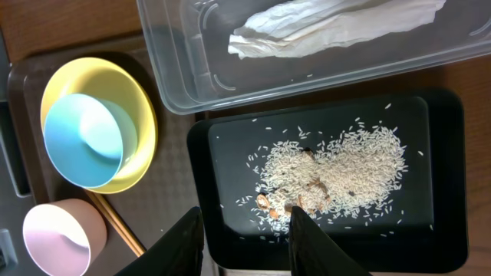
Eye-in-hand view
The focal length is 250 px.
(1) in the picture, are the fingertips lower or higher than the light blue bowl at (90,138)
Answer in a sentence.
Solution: The fingertips are lower in the picture.
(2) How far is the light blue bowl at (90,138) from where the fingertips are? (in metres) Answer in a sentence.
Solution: Measured from the fingertips, the light blue bowl at (90,138) is 0.348 metres away.
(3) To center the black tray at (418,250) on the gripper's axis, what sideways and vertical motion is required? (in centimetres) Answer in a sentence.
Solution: To center the black tray at (418,250) on the tool axis, the gripper moves 19.7 centimetres right and 16.1 centimetres down.
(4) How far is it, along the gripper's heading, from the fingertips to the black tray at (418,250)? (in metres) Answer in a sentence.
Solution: The forward distance from the fingertips along the approach axis to the black tray at (418,250) is 0.130 metres.
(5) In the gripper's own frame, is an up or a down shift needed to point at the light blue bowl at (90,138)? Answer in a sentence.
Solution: For pointing at the light blue bowl at (90,138), the required vertical shift in gripper coordinates is down.
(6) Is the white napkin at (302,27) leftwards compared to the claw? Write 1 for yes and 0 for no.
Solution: 0
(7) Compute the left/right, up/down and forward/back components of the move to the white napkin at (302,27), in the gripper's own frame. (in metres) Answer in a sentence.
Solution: The fingertips will meet the white napkin at (302,27) after a gripper-frame move of 0.059 metres right, 0.068 metres up and 0.204 metres forward.
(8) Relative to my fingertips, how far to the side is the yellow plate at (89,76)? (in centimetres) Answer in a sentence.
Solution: In the left-right direction, the yellow plate at (89,76) is displaced from the claw by 21.4 centimetres left.
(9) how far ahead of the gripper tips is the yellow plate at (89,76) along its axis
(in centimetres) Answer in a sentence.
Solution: The remaining forward travel before the fingers are even with the yellow plate at (89,76) is 27.1 centimetres.
